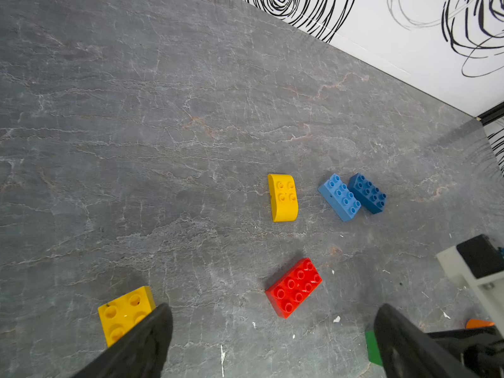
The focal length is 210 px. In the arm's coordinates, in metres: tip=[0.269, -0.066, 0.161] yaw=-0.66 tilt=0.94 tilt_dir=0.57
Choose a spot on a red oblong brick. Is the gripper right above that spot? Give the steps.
Red oblong brick: pixel (294, 288)
Spot straight below the gripper: (216, 296)
Gap right in the picture ≈ 0.084 m
Gap up in the picture ≈ 0.007 m
Picture right, in the arm's axes = (cos(yaw), sin(yaw)) = (cos(-0.66), sin(-0.66)) = (0.790, -0.613)
Picture up, in the arm's axes = (-sin(yaw), cos(yaw)) = (0.613, 0.790)
Move = gap right · picture right + gap up · picture up = 0.084 · (0.790, -0.613) + 0.007 · (0.613, 0.790) = (0.071, -0.046) m
Target = tip + move = (0.269, -0.066) + (0.071, -0.046) = (0.340, -0.112) m
Distance to move = √(0.071² + (-0.046)²) = 0.085 m
Lined up (within 0.02 m)? 0.085 ≥ 0.02, so no
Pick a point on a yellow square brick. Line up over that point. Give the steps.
Yellow square brick: pixel (122, 311)
Spot straight below the gripper: (216, 296)
Gap right in the picture ≈ -0.077 m
Gap up in the picture ≈ -0.007 m
Picture right, in the arm's axes = (cos(yaw), sin(yaw)) = (cos(-0.66), sin(-0.66)) = (0.790, -0.613)
Picture up, in the arm's axes = (-sin(yaw), cos(yaw)) = (0.613, 0.790)
Move = gap right · picture right + gap up · picture up = -0.077 · (0.790, -0.613) + (-0.007) · (0.613, 0.790) = (-0.065, 0.042) m
Target = tip + move = (0.269, -0.066) + (-0.065, 0.042) = (0.204, -0.024) m
Distance to move = √((-0.065)² + 0.042²) = 0.077 m
Lined up before moving (within 0.02 m)? 0.077 ≥ 0.02, so no
